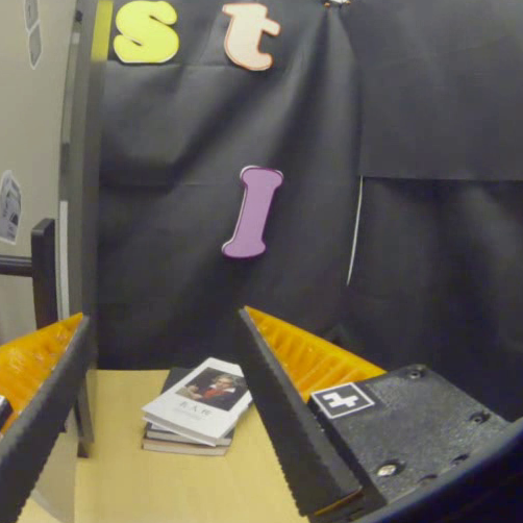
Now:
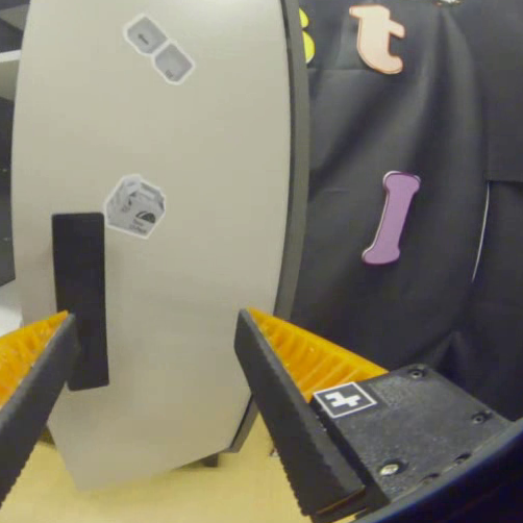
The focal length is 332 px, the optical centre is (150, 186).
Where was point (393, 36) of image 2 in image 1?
[265, 34]
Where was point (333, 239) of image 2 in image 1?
[192, 231]
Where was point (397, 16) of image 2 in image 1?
[275, 14]
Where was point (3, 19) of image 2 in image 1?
out of view
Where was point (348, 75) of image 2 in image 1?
[211, 71]
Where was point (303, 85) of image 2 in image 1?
[84, 76]
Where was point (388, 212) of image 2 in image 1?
[247, 206]
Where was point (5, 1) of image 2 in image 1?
out of view
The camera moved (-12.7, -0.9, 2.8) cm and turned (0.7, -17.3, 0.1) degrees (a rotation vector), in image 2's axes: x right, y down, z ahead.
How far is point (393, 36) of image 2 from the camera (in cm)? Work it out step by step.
Match in image 1: (265, 34)
Lens distortion: too large to triangulate
Estimated depth ~ 70.0 cm
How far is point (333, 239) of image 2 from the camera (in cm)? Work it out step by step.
Match in image 1: (192, 231)
Lens distortion: too large to triangulate
Estimated depth ~ 77.3 cm
